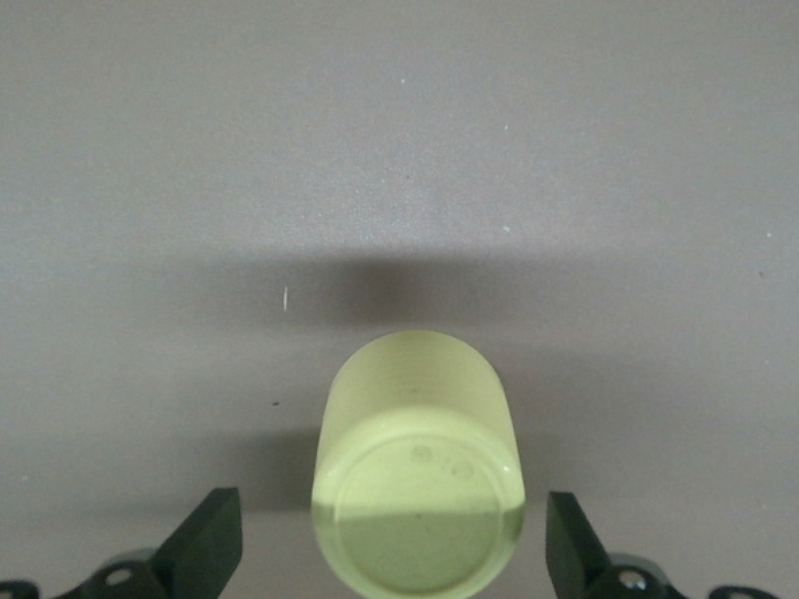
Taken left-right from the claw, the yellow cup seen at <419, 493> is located 0.3 inches to the right.
